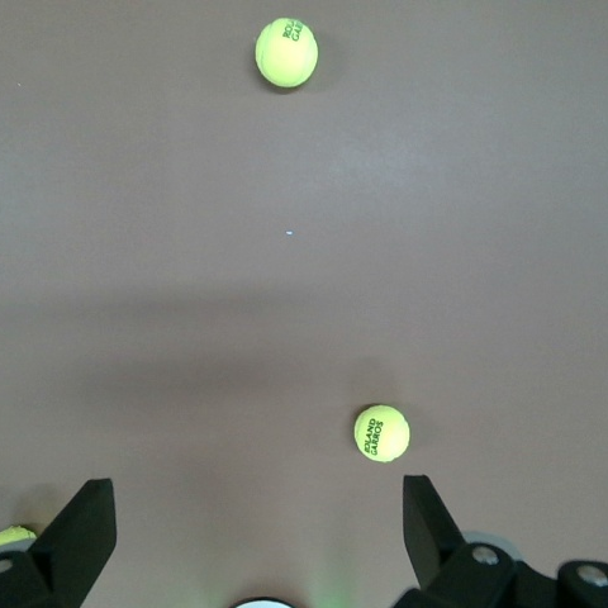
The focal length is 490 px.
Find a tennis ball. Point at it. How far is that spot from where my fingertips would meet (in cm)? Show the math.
Where the fingertips would meet: at (259, 484), depth ≈ 16.4 cm
Tennis ball: at (286, 44), depth ≈ 51.2 cm
Ahead = object depth - fingertip depth = 51.2 - 16.4 = 34.8 cm
Right of the fingertips ≈ 0.6 cm
Down from the fingertips ≈ -33.4 cm
Total distance = √(ahead² + right² + down²) = √(34.8² + 0.6² + (-33.4)²) = 48.2 cm
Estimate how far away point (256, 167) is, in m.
0.591
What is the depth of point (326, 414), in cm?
64.6
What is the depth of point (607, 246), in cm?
60.3
